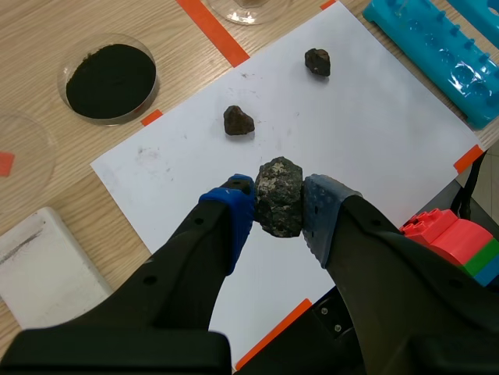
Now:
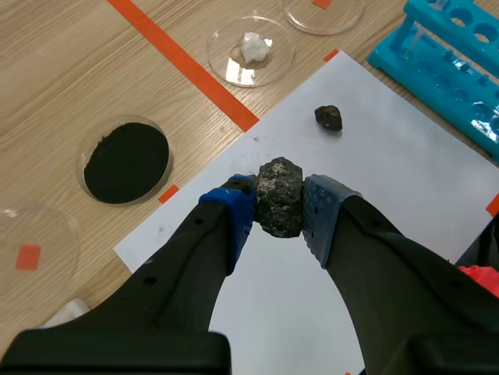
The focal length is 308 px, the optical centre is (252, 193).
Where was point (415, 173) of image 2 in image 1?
[393, 125]
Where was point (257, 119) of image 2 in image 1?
[248, 57]
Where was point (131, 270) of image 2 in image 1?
[106, 186]
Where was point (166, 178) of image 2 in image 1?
[150, 102]
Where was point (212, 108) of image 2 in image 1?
[204, 40]
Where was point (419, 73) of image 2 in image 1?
[411, 31]
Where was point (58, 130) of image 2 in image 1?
[41, 41]
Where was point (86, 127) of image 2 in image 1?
[72, 43]
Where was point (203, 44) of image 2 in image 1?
out of view
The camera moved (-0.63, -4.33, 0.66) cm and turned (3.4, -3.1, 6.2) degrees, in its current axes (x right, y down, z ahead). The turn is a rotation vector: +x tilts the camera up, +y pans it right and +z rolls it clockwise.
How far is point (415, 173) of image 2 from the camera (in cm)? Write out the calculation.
Same point in image 1: (393, 125)
Lens distortion: small
Without the rotation = (393, 125) rotated by (-3.4, 3.1, -6.2) degrees = (404, 127)
Disparity in y = 127 - 173 = -46 px
Pixels from centre = 127 - 193 = -66 px
Depth = (focal length * move down - pixels from centre * move ahead) / disparity = (308 * (-4.33) - (-66) * 0.66) / (-46) = (-1333.64 - (-43.56)) / (-46) = -1290.08 / (-46) = 28.0 cm
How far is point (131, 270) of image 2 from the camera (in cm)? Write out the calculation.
Same point in image 1: (106, 186)
Lens distortion: small
Without the rotation = (106, 186) rotated by (-3.4, 3.1, -6.2) degrees = (127, 219)
Disparity in y = 219 - 270 = -51 px
Pixels from centre = 219 - 193 = 26 px
Depth = (focal length * move down - pixels from centre * move ahead) / disparity = (308 * (-4.33) - 26 * 0.66) / (-51) = (-1333.64 - 17.16) / (-51) = -1350.8 / (-51) = 26.5 cm
